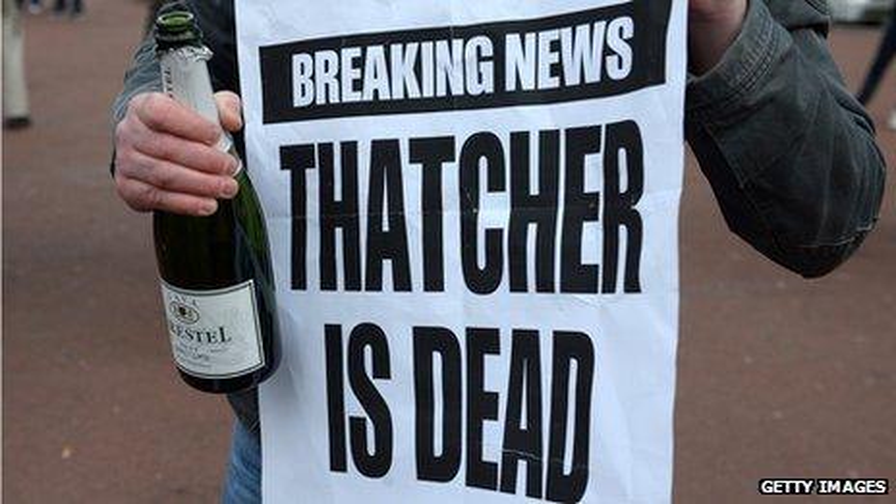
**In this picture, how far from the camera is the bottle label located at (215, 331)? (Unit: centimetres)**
128.7 centimetres

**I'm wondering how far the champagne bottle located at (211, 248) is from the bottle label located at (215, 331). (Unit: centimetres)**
10.4 centimetres

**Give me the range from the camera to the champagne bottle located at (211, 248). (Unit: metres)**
1.370 metres

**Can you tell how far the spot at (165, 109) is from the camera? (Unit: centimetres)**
121.2 centimetres

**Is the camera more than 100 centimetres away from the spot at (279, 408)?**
yep

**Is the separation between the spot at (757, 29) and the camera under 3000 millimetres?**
yep

